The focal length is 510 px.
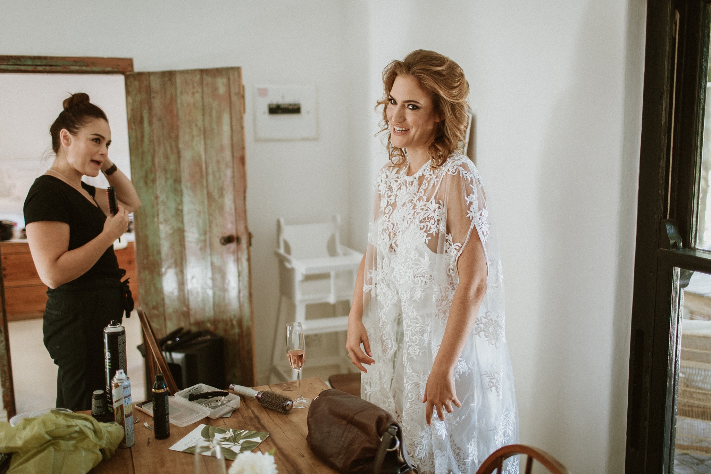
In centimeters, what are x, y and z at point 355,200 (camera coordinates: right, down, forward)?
(0, -27, 374)

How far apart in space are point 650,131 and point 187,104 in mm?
2560

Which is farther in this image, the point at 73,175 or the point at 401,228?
the point at 73,175

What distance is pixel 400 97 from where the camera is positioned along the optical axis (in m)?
1.54

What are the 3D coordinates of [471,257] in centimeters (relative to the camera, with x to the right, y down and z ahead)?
(31, 6, 137)

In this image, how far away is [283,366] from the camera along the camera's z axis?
148 inches

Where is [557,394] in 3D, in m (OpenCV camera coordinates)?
(0.70, 0.55, 1.77)

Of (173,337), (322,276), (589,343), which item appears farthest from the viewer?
(322,276)

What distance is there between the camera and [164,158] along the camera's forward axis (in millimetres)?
3145

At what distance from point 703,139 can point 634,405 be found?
0.76 metres

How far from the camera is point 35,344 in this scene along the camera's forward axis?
4.52 metres

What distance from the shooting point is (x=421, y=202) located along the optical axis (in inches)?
58.1

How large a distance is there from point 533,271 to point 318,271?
145cm

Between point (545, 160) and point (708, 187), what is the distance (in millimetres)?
534

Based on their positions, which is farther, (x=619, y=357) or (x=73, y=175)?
(x=73, y=175)

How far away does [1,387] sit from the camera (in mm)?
3055

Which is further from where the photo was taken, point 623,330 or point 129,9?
point 129,9

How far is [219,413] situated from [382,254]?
0.67m

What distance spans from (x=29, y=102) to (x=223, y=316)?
10.8 ft

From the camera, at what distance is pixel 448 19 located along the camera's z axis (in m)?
2.35

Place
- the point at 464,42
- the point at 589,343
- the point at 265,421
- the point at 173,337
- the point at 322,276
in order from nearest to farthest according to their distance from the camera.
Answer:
the point at 265,421, the point at 589,343, the point at 464,42, the point at 173,337, the point at 322,276

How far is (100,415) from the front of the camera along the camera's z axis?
4.18 feet

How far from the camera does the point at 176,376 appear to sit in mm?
2873
